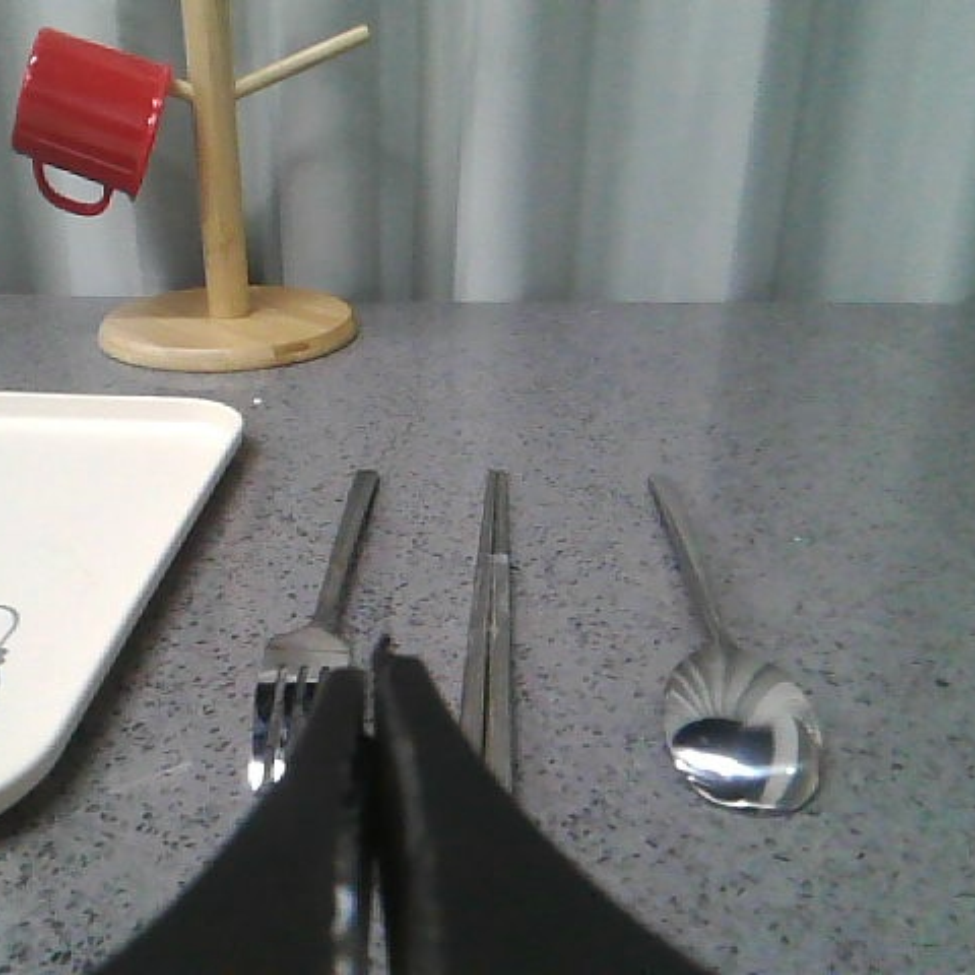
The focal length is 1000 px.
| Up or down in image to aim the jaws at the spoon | down |
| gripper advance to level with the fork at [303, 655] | 13.1 cm |
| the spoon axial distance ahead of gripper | 10.9 cm |
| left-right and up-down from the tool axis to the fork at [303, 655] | left 1.8 cm / down 6.9 cm |
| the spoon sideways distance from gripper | right 9.1 cm |
